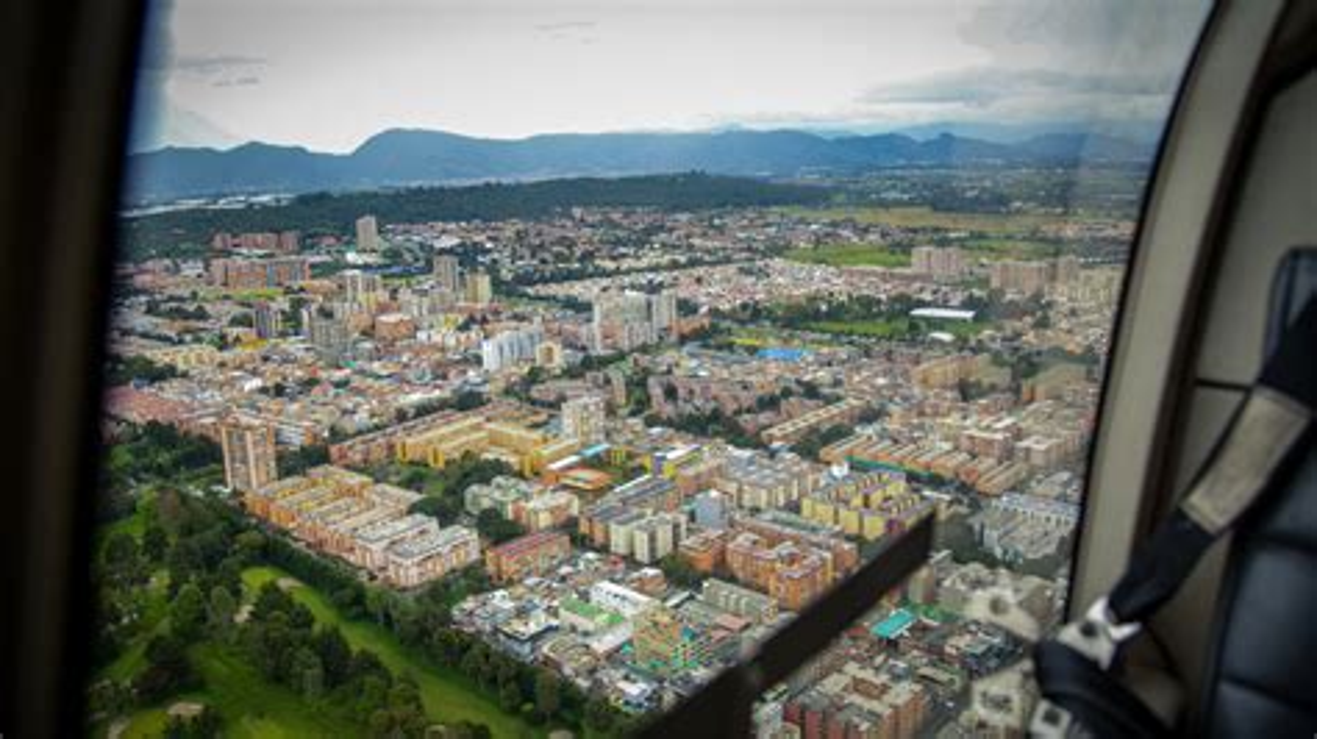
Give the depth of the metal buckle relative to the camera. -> Looks like 847 mm.
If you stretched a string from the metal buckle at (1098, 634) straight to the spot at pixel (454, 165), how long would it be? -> Roughly 647 mm.
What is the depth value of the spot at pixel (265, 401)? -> 693 mm, roughly.
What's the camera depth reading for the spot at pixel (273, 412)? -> It's roughly 695 mm from the lens.
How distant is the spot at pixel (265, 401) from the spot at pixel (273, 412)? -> About 9 mm apart.
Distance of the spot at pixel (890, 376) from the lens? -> The depth is 1020 mm.
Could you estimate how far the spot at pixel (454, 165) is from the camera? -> It's roughly 785 mm from the lens.
